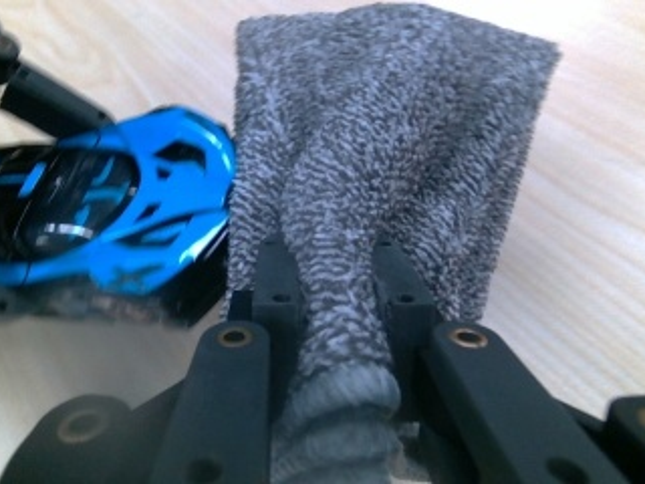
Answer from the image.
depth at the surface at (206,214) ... 9.8 cm
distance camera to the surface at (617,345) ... 17.3 cm
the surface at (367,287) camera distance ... 8.4 cm
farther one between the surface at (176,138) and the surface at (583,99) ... the surface at (583,99)
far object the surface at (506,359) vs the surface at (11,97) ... the surface at (11,97)
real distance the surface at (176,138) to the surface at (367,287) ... 7.7 cm
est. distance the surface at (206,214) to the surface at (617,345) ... 16.2 cm
